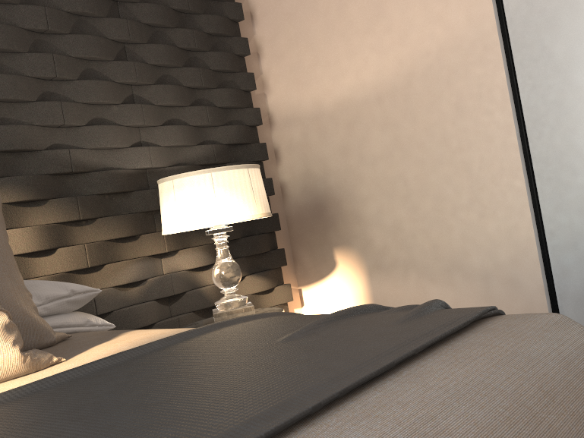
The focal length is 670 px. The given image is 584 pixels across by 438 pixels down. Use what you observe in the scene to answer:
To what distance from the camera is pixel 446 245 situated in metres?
3.26

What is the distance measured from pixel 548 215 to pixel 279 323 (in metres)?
1.91

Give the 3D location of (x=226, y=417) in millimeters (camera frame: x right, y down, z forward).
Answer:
(-81, 249, 860)

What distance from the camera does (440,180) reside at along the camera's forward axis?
3.24 meters

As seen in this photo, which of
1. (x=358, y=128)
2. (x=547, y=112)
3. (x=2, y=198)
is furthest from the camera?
(x=358, y=128)

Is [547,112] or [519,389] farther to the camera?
[547,112]

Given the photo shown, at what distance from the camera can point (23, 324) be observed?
1846mm

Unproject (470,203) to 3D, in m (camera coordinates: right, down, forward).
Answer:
(0.86, -0.07, 3.14)

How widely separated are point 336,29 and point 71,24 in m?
1.33

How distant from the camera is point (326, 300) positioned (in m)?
3.80

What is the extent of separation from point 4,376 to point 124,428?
706 millimetres

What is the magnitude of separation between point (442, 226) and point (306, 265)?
0.93 metres

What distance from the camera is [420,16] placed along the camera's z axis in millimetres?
3200

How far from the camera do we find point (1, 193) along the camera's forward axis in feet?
8.63

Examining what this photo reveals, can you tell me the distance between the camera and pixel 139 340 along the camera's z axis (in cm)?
172

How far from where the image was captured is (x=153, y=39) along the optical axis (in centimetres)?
329

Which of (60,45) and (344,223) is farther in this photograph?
(344,223)

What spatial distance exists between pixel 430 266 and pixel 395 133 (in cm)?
70

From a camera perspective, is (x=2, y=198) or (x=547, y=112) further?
(x=547, y=112)

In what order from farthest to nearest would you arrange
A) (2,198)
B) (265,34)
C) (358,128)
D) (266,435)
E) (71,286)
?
(265,34) → (358,128) → (2,198) → (71,286) → (266,435)

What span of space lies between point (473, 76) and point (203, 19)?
1450 mm

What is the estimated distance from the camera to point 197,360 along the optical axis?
121 cm

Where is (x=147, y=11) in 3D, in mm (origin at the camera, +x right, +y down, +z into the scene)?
(-687, -996, 3251)
